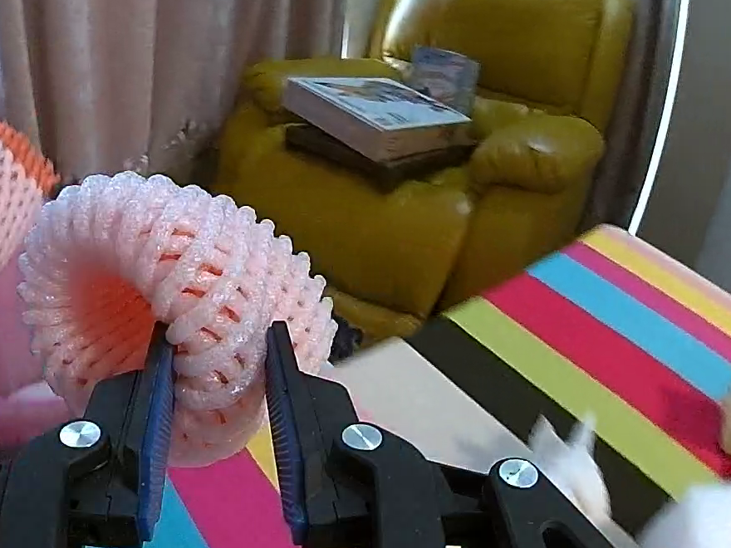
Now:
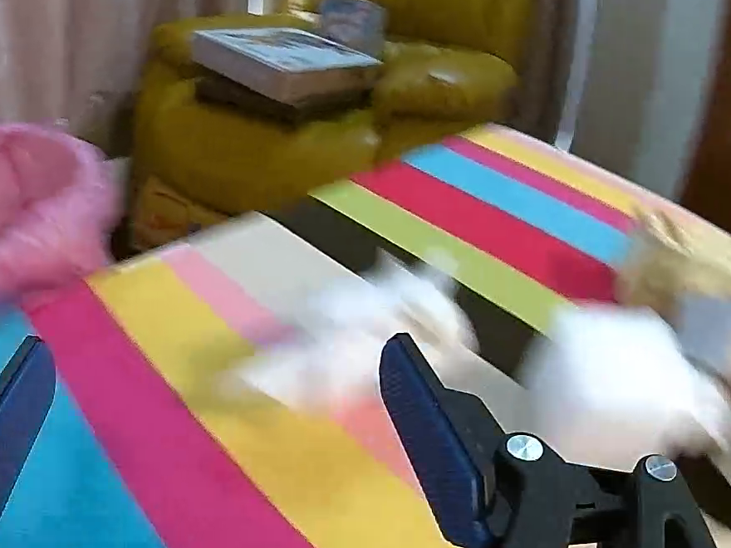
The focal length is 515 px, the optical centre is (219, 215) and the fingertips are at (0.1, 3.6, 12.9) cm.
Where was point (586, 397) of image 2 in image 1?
out of view
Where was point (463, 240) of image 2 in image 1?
[585, 371]
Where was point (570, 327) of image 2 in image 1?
[699, 502]
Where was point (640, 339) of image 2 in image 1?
out of view
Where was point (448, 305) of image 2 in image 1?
[591, 469]
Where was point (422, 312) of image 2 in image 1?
[572, 485]
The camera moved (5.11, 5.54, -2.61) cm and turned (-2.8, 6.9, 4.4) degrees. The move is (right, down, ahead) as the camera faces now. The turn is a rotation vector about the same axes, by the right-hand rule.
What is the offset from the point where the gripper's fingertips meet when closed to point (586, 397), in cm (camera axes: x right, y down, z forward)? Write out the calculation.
Match in image 1: out of view, so can't triangulate
Depth by eye ≈ 14.6 cm
Right of the camera ≈ 13.6 cm
Down from the camera ≈ 6.8 cm
From the fingertips = (right, down, depth) - fingertips = (13.6, 6.8, 14.6) - (0.1, 3.6, 12.9) = (13.5, 3.2, 1.7) cm
Between the fingers? no
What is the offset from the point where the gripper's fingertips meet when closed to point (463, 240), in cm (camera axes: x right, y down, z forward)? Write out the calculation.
Match in image 1: (585, 371)
Lens distortion: too large to triangulate
Depth by eye ≈ 32.3 cm
Right of the camera ≈ 16.7 cm
Down from the camera ≈ 1.7 cm
From the fingertips = (right, down, depth) - fingertips = (16.7, 1.7, 32.3) - (0.1, 3.6, 12.9) = (16.6, -1.9, 19.4) cm
Between the fingers? no
